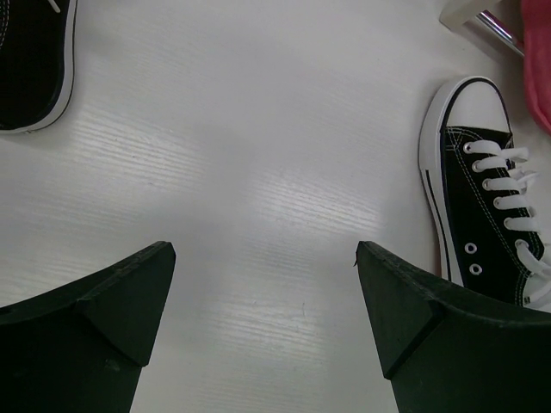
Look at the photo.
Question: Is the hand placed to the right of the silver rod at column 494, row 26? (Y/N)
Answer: N

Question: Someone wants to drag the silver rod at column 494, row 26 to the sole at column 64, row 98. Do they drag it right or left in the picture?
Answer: left

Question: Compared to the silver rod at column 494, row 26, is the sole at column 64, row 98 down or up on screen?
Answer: down

